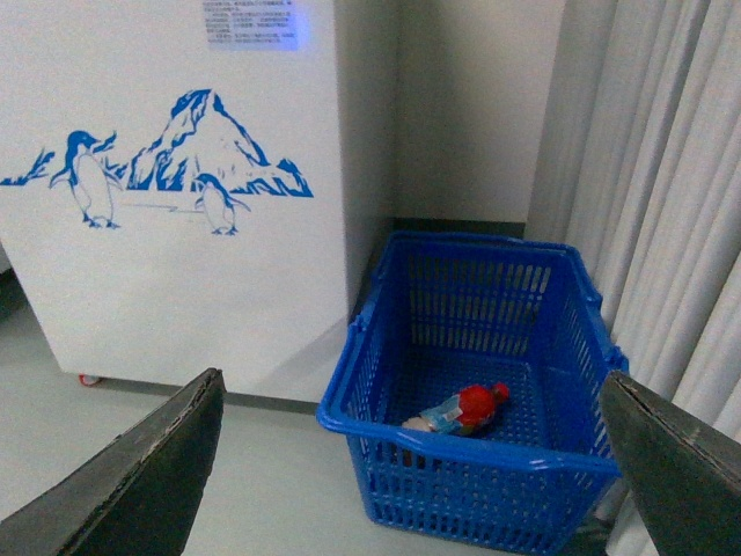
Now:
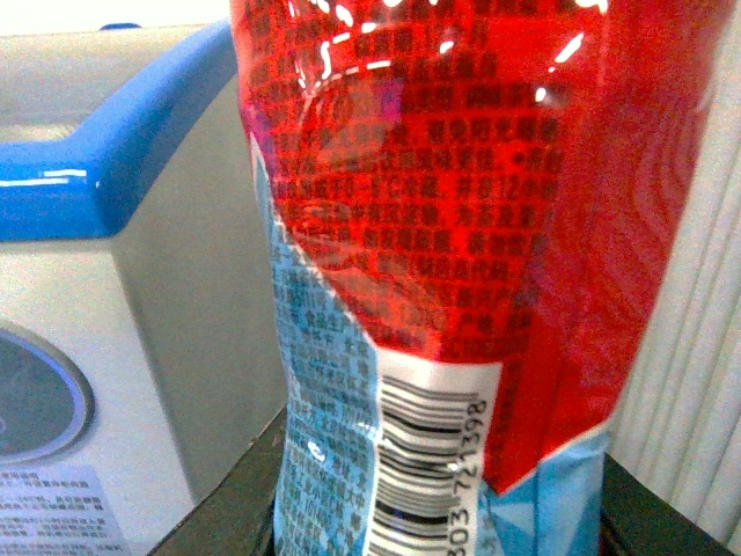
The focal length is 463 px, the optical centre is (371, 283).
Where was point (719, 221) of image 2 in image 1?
out of view
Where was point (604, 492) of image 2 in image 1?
on the gripper
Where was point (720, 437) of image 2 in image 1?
out of view
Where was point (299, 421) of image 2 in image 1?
moved
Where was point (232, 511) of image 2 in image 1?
on the gripper
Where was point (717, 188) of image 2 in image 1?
out of view
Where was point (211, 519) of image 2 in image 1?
on the gripper
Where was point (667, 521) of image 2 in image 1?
on the gripper
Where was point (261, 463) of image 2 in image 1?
on the gripper
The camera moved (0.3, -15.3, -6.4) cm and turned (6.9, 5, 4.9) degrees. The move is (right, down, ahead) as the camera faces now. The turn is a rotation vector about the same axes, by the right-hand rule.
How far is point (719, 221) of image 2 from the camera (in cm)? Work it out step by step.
Same point in image 1: out of view, so can't triangulate
Estimated depth ≈ 44.1 cm
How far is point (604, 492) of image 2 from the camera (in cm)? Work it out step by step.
Same point in image 1: it moves with the camera, so can't triangulate
Estimated depth ≈ 6.8 cm
